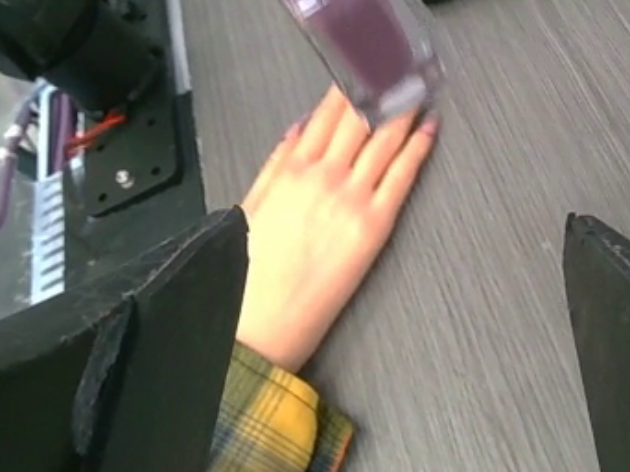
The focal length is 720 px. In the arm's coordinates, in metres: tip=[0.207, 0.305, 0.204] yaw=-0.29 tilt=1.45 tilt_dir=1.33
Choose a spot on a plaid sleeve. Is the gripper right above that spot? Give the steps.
Plaid sleeve: pixel (282, 441)
Going straight down, the gripper lands at: (563, 419)
Offset right in the picture ≈ -0.116 m
Offset up in the picture ≈ -0.007 m
Picture right, in the arm's axes = (cos(yaw), sin(yaw)) = (cos(-0.29), sin(-0.29)) = (0.958, -0.286)
Picture up, in the arm's axes = (-sin(yaw), cos(yaw)) = (0.286, 0.958)
Move = offset right · picture right + offset up · picture up = -0.116 · (0.958, -0.286) + (-0.007) · (0.286, 0.958) = (-0.113, 0.026) m
Target = tip + move = (0.207, 0.305) + (-0.113, 0.026) = (0.094, 0.331) m
Distance to move = √((-0.113)² + 0.026²) = 0.116 m
Lined up (within 0.02 m)? 0.116 ≥ 0.02, so no
